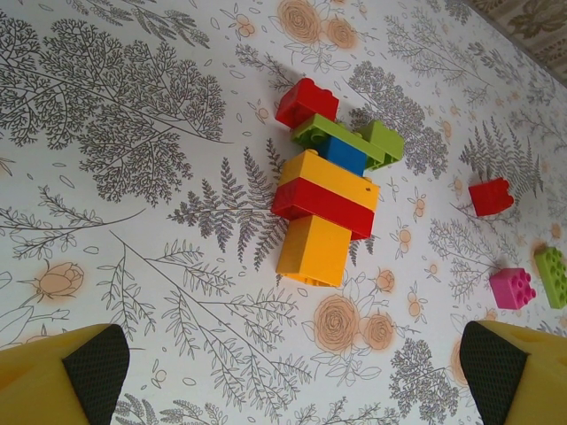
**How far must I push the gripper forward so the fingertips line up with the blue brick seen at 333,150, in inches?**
Still 6.3 in.

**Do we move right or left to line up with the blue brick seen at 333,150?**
Right, judging by the image.

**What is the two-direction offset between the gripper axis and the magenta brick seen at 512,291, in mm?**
To center the magenta brick seen at 512,291 on the tool axis, the gripper moves 213 mm to the right and 138 mm down.

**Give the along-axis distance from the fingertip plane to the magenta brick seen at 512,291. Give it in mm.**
192 mm ahead.

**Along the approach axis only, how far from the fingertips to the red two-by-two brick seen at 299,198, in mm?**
128 mm more.

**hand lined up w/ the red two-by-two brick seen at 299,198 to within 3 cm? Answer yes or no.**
Yes.

